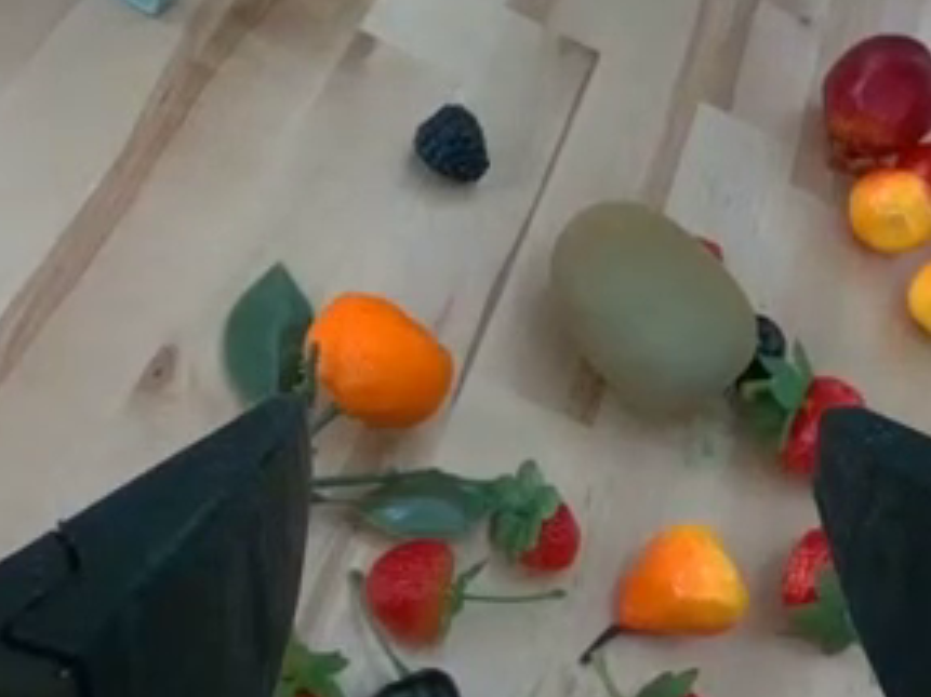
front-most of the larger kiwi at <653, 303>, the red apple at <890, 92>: larger kiwi
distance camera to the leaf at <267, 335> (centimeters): 32
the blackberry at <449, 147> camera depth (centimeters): 36
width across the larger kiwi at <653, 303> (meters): 0.07
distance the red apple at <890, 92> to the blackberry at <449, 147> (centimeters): 18
